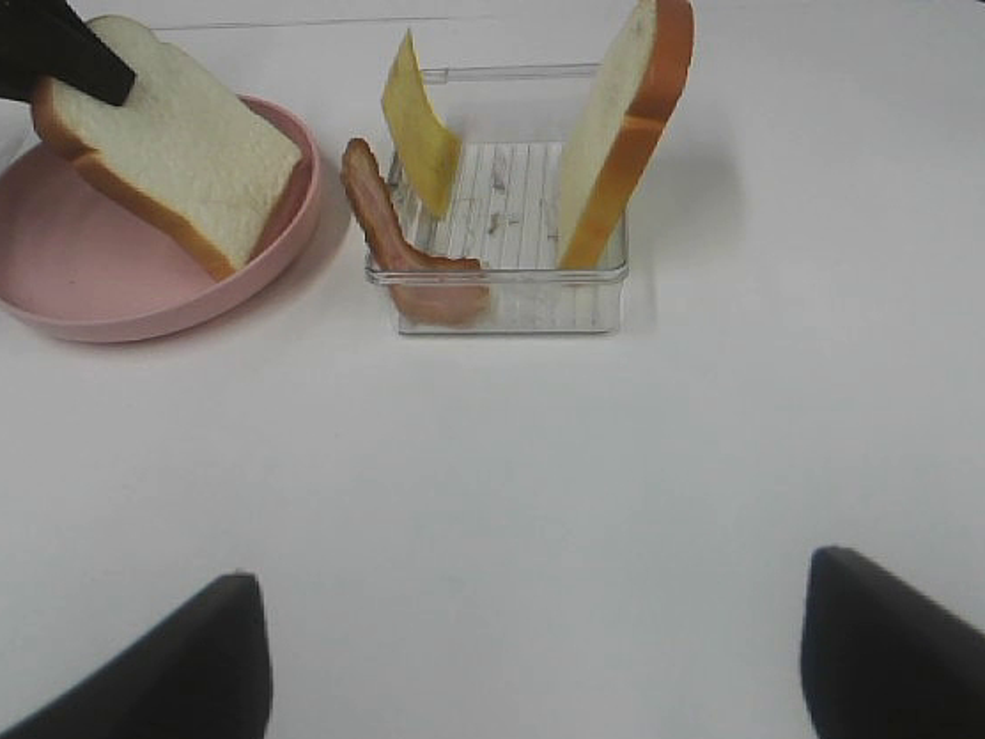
Check whether the bacon strip @ [434, 305] lies right of the TCP. Yes or no?
no

To get the tool pointing straight at the crust @ [663, 84], which way do I go and by how much?
right 0.07 m, up 0.06 m

